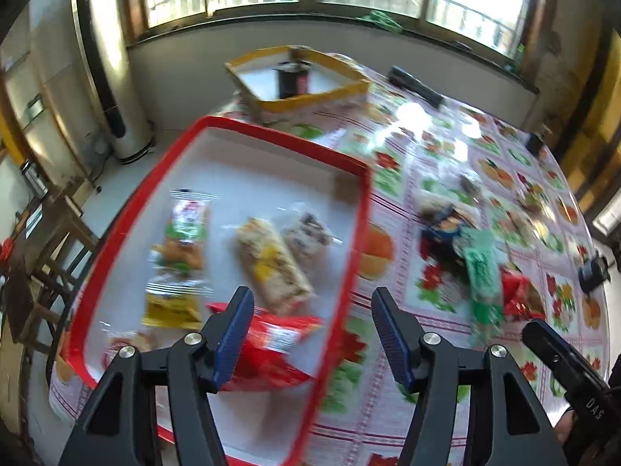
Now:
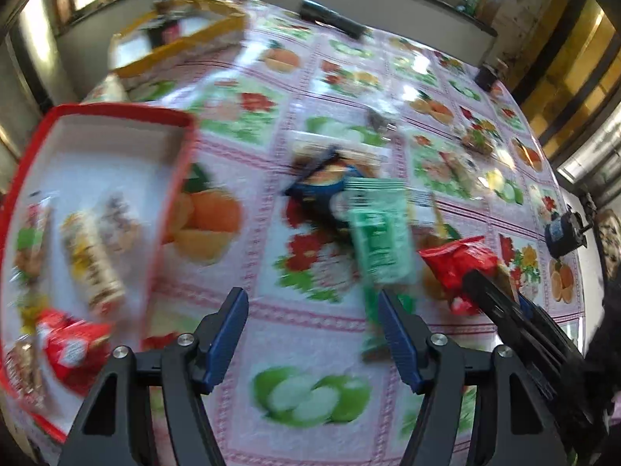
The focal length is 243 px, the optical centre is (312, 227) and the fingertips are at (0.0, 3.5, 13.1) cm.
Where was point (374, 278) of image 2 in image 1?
[481, 296]
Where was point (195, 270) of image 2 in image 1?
[363, 283]
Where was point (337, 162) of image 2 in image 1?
[454, 216]
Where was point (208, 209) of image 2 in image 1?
[371, 240]
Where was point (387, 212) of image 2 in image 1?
[485, 252]
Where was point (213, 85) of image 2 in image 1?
[354, 140]
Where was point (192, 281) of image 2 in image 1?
[362, 291]
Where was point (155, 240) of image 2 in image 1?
[347, 257]
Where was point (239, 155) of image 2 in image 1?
[384, 202]
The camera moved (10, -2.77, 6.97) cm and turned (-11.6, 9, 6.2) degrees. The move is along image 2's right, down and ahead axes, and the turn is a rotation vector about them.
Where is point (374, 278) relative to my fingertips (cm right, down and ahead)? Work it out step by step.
Match in image 1: (481, 296)
Lens distortion: too large to triangulate
Depth by eye ≈ 15.9 cm
Right of the camera ≈ 4.2 cm
Down from the camera ≈ 3.5 cm
Offset = (right, down, depth) - fingertips = (4.2, 3.5, 15.9) - (0.0, 3.5, 13.1) = (4.2, 0.0, 2.8) cm
Would closing now pinch that exact spot? no
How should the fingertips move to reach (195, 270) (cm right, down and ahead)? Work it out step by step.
Match in image 1: (363, 283)
Lens distortion: too large to triangulate
Depth by eye ≈ 15.9 cm
Right of the camera ≈ -8.5 cm
Down from the camera ≈ 3.1 cm
Offset = (right, down, depth) - fingertips = (-8.5, 3.1, 15.9) - (0.0, 3.5, 13.1) = (-8.5, -0.4, 2.8) cm
Would closing now pinch that exact spot? no
